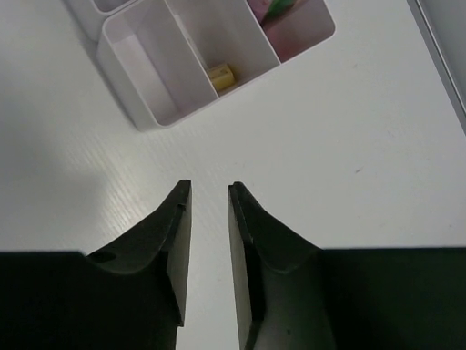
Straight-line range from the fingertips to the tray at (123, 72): 6.5 in.
